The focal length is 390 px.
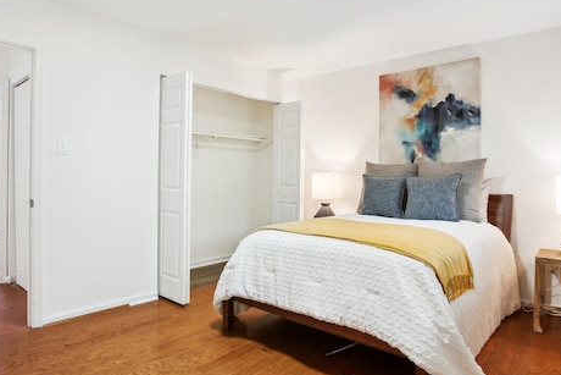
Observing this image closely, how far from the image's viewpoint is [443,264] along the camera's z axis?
2117 millimetres

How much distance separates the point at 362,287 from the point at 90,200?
2.17 metres

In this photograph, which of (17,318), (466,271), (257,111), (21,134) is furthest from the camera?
(257,111)

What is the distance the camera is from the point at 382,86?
4317 mm

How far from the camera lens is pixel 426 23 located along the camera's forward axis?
3337mm

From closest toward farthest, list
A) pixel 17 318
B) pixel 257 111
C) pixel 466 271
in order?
pixel 466 271, pixel 17 318, pixel 257 111

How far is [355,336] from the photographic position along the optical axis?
7.11ft

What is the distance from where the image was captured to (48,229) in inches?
109

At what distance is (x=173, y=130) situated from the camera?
11.0 ft

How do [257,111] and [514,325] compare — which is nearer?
[514,325]

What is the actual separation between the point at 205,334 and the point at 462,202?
2.31 m

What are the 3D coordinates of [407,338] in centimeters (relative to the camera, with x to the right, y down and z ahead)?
(59, 71, 191)

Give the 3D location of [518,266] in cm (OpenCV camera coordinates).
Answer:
(202, 67, 354)

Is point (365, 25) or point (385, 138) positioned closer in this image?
point (365, 25)

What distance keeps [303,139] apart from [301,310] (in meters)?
2.55

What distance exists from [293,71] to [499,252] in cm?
292

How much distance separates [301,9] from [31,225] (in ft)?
8.43

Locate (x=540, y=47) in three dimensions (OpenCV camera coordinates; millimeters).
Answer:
(2153, -1170, 3464)

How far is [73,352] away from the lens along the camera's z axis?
2342mm

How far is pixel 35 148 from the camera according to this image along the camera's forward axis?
2.70 meters

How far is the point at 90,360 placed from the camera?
2.25m

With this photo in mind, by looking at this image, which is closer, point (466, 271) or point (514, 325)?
point (466, 271)

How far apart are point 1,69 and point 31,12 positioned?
1567mm
